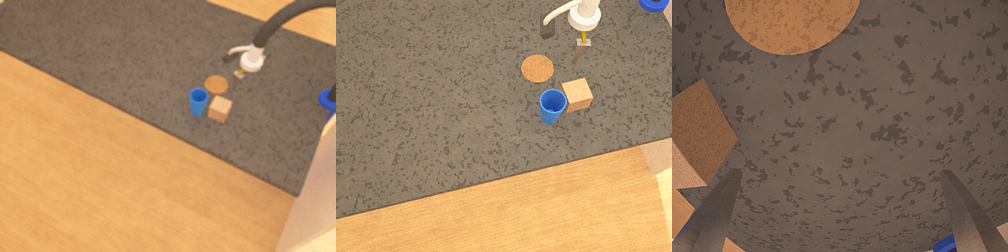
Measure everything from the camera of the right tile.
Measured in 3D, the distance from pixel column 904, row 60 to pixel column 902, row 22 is 2.7 centimetres.
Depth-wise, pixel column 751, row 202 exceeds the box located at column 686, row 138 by 11.6 centimetres.
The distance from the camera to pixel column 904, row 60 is 13.0 centimetres.
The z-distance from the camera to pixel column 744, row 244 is 31.4 centimetres.
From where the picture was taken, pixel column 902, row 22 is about 11.6 centimetres away.
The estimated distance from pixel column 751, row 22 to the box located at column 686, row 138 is 9.3 centimetres.
